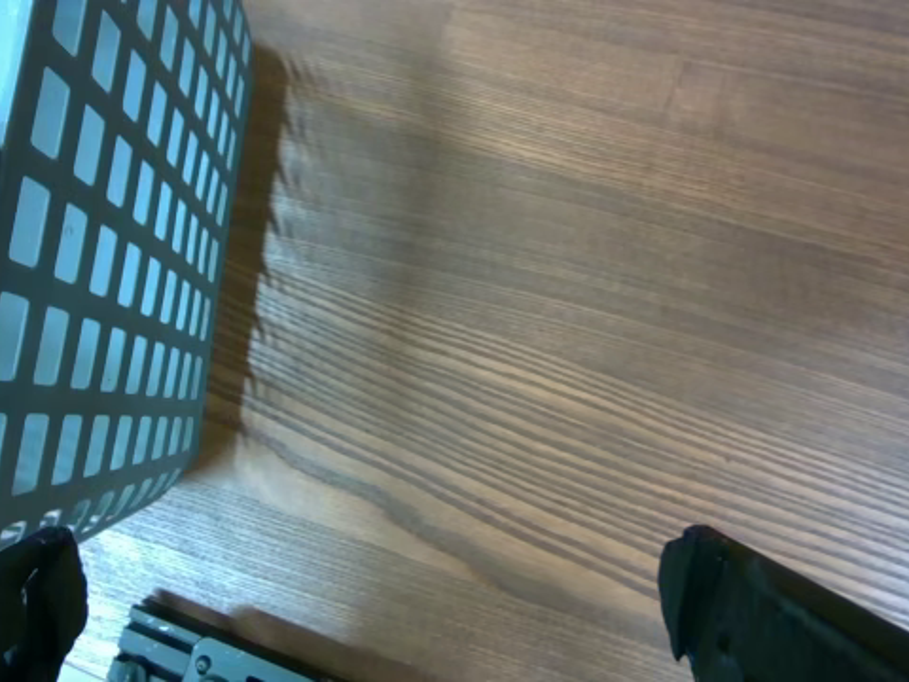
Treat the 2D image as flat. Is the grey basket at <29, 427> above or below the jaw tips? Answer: In the 2D image, the grey basket at <29, 427> is above the jaw tips.
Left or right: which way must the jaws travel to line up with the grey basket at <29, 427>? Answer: That's left.
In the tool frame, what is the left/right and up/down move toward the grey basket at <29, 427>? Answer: You'd move 11.6 cm to the left and 4.2 cm down.
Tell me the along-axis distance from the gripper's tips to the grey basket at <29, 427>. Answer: That'd be 9.8 cm.
